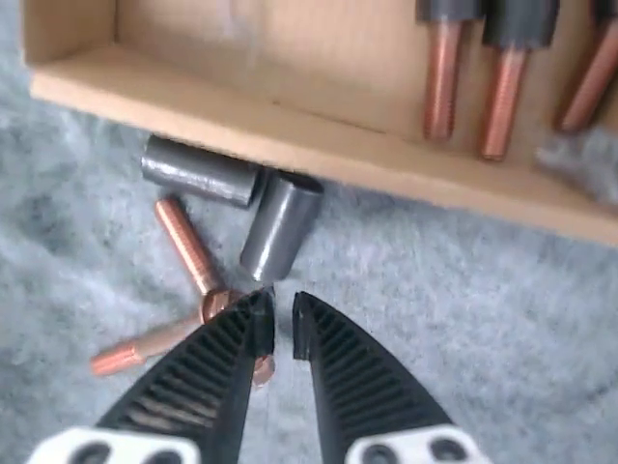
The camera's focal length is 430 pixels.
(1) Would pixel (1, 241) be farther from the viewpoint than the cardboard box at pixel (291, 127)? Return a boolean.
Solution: True
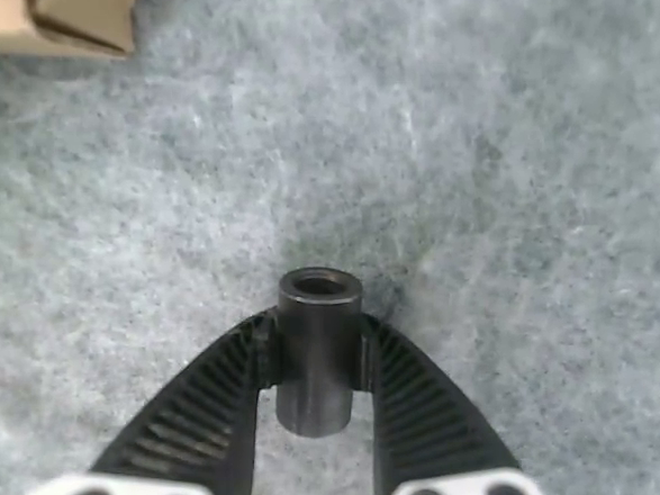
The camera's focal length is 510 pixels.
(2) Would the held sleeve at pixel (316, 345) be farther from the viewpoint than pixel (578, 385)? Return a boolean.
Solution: False
